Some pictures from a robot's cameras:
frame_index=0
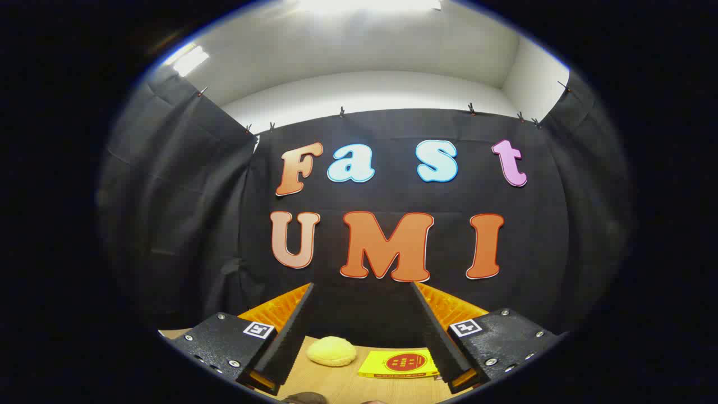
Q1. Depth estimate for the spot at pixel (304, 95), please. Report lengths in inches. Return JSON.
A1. {"value_in": 60.0}

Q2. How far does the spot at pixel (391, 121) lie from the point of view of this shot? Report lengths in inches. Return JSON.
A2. {"value_in": 35.7}

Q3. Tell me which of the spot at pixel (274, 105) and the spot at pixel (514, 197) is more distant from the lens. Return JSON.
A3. {"value": "spot at pixel (274, 105)"}

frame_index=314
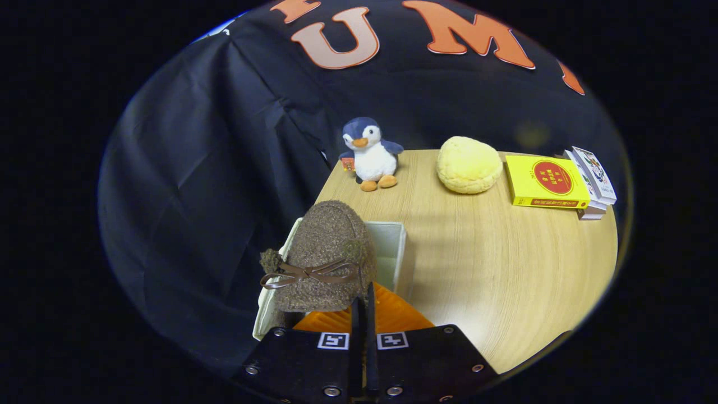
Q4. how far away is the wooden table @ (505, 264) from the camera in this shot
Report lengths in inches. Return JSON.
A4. {"value_in": 11.1}

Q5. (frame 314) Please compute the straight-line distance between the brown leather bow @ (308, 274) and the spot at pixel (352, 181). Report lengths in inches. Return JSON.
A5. {"value_in": 19.0}

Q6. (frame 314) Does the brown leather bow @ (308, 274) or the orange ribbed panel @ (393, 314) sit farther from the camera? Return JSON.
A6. {"value": "brown leather bow"}

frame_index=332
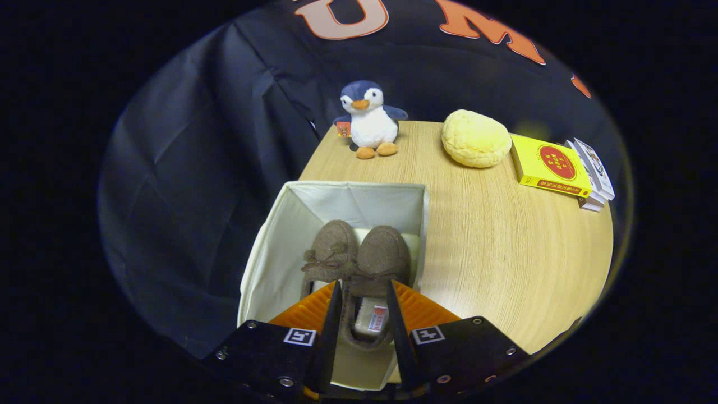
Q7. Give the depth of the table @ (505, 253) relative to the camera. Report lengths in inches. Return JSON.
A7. {"value_in": 10.6}

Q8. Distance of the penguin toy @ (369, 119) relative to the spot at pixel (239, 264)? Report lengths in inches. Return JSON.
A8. {"value_in": 28.3}

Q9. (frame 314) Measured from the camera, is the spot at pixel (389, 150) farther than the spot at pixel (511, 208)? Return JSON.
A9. {"value": true}

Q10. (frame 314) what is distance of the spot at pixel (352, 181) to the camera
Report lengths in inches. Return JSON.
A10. {"value_in": 23.1}

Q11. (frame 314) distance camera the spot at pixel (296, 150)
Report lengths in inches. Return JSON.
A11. {"value_in": 32.1}

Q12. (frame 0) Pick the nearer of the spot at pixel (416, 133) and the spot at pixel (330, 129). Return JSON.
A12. {"value": "spot at pixel (416, 133)"}

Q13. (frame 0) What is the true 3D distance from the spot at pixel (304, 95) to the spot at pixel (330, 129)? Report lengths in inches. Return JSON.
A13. {"value_in": 42.1}

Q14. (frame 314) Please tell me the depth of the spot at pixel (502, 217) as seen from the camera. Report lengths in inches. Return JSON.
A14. {"value_in": 13.5}

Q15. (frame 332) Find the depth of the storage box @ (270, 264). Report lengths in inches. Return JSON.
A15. {"value_in": 8.6}

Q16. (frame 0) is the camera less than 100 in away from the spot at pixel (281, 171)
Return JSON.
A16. {"value": true}

